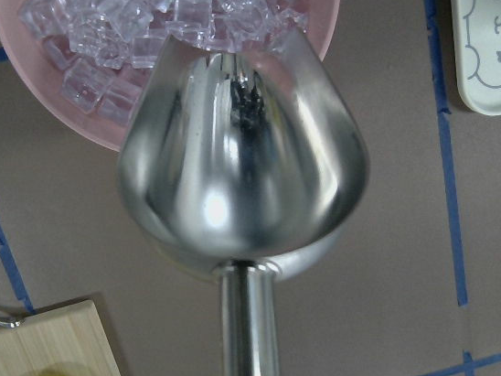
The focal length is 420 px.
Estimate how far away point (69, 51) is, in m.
0.28
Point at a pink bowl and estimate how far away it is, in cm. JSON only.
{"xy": [40, 76], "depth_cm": 25.7}
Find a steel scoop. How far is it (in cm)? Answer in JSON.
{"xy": [241, 167], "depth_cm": 11.9}
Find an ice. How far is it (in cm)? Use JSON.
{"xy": [85, 82], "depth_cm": 27.8}
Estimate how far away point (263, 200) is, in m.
0.12
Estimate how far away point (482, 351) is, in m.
0.43
